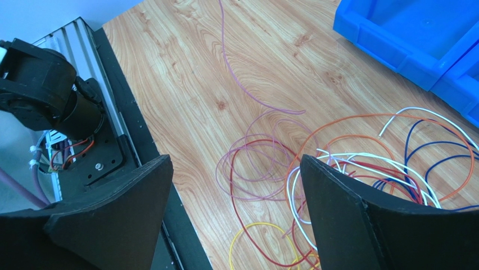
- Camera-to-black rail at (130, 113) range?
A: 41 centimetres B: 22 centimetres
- A: 41 centimetres
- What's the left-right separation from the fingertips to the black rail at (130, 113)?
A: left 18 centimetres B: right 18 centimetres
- A: left 18 centimetres
